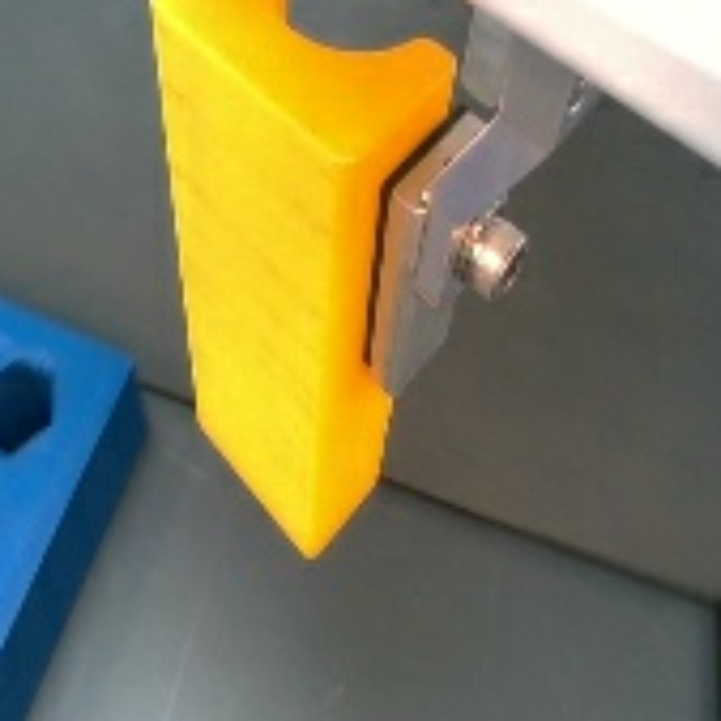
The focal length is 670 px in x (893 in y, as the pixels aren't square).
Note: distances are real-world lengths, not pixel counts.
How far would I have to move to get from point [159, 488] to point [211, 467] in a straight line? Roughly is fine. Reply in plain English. The estimated distance from point [211, 467] to point [159, 488] is 3 cm.
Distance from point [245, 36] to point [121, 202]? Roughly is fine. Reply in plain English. Going straight from point [121, 202] to point [245, 36] covers 27 cm.
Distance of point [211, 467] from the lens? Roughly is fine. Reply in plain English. The distance from the camera to point [211, 467] is 36 cm.
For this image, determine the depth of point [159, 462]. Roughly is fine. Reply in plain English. From the lens, point [159, 462] is about 36 cm away.
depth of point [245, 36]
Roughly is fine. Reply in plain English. The distance between the lens and point [245, 36] is 11 cm.
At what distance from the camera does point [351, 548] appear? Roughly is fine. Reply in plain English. The image puts point [351, 548] at a depth of 35 cm.
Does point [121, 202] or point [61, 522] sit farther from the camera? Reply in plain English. Comparing point [61, 522] and point [121, 202], the more distant object is point [121, 202].
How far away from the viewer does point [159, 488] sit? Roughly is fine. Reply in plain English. Point [159, 488] sits 36 cm from the camera.
